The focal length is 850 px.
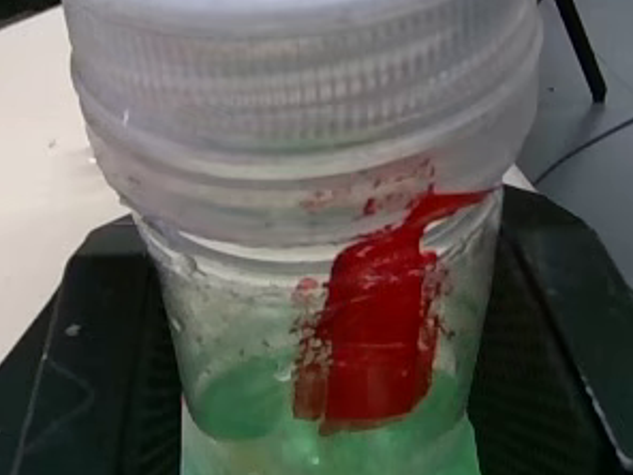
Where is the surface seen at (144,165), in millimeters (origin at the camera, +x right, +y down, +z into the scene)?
(-12, -5, 60)

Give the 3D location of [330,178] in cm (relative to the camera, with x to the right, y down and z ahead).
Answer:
(0.1, -0.4, 5.7)

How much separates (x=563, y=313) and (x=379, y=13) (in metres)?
0.028

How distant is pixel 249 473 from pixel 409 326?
25mm

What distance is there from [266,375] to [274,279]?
0.036 ft

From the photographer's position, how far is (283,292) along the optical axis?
6.4cm

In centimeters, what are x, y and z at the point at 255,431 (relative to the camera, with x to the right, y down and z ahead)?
(-0.5, 1.7, 7.6)

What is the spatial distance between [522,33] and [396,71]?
0.039 feet

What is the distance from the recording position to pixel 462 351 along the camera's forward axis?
0.243 ft

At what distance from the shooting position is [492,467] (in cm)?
7.8

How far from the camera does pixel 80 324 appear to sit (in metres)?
0.067

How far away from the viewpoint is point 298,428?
7.4cm

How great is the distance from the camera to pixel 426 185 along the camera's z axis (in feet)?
0.196

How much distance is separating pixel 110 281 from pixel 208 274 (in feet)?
0.035

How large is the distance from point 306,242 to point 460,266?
13 millimetres

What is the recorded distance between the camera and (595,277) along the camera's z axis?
6.9cm

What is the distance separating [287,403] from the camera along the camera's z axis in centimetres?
7.2

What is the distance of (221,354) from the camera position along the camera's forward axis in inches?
2.78
